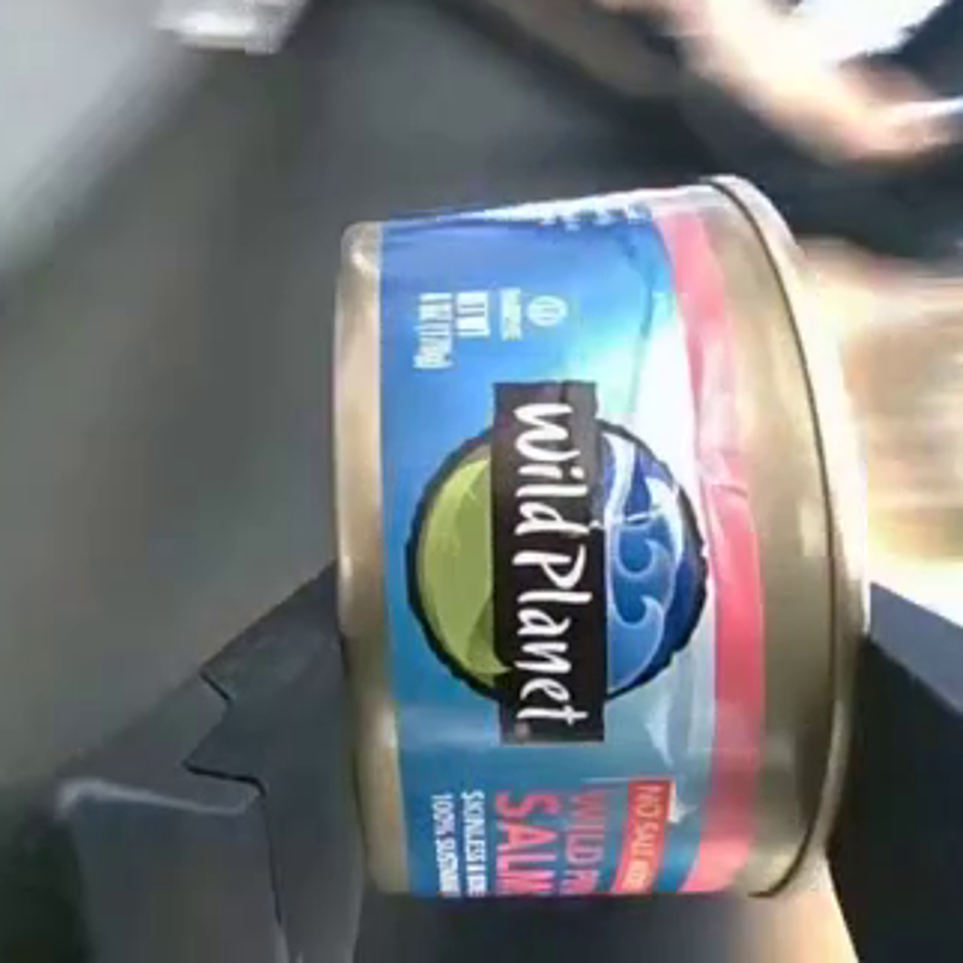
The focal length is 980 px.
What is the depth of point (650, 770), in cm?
8.2
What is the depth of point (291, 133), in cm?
43.9
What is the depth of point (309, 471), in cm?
37.5
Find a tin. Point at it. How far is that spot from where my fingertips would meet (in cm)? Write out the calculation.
Where the fingertips would meet: at (596, 593), depth: about 10.9 cm
Tin: at (599, 482), depth: about 7.9 cm
Forward = object depth - fingertip depth = 7.9 - 10.9 = -3.0 cm
Right of the fingertips: about -0.3 cm
Down from the fingertips: about -1.4 cm
Total distance = sqrt(forward^2 + right^2 + down^2) = sqrt((-3.0)^2 + (-0.3)^2 + (-1.4)^2) = 3.3 cm
